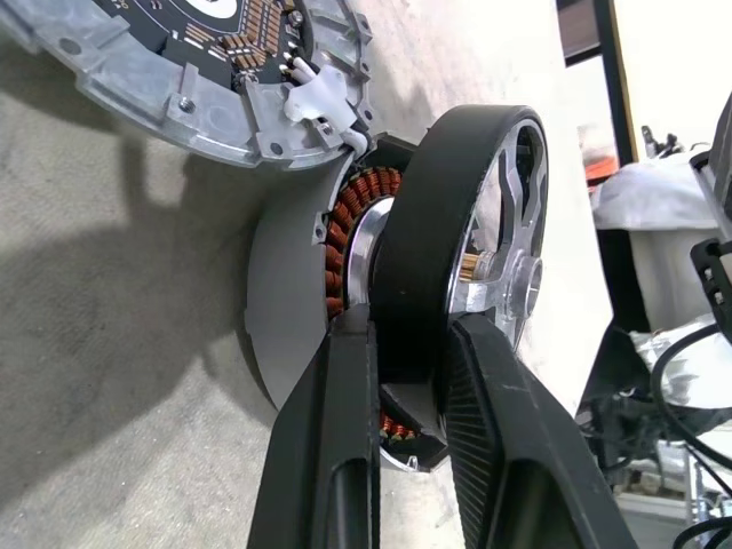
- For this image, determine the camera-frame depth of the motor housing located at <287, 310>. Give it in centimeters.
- The motor housing located at <287, 310> sits about 12.4 cm away.
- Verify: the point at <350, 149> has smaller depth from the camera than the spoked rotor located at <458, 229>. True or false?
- False
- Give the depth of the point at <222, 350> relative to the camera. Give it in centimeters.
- Looks like 12.7 cm.
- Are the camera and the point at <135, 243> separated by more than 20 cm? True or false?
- False
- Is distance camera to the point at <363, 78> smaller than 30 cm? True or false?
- True
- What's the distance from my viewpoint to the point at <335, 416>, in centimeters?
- 6.4 cm or so.
